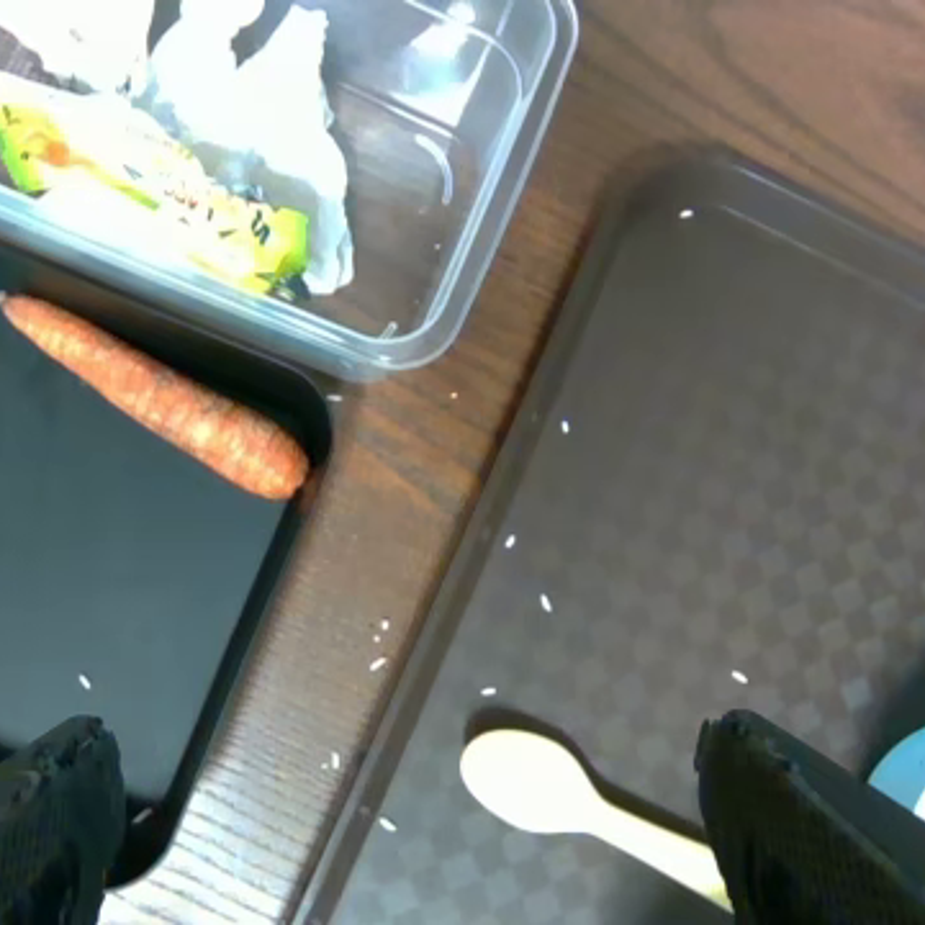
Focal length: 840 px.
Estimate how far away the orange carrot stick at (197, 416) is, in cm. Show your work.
Actual span ≈ 13.3 cm
Opposite edges: (9, 296), (303, 485)
Span in the image = √((303 − 9)² + (485 − 296)²) = 350 px
Distance from the camera = focal length × actual span / span in the image = 840 × 13.3 / 350 = 31.9 cm
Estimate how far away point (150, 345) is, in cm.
31.7
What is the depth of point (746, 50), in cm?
36.4
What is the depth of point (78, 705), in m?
0.31
